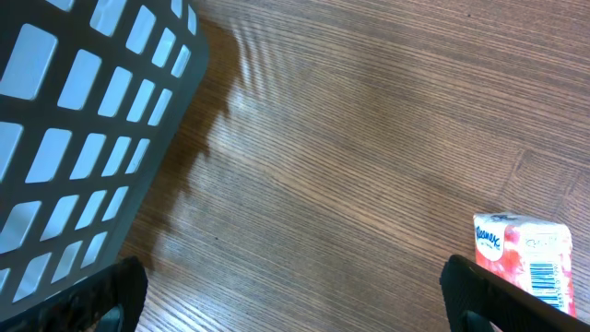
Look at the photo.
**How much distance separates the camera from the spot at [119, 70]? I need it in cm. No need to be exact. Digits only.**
15

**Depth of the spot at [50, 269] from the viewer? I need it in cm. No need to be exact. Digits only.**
16

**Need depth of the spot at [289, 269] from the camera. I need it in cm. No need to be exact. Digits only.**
24

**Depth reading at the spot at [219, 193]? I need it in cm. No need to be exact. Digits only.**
25

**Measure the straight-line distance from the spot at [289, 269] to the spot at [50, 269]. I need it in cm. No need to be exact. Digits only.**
15

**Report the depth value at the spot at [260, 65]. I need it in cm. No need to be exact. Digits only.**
25

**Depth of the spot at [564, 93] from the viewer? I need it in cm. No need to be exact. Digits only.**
21

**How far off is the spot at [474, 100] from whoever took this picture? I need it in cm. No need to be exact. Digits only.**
22

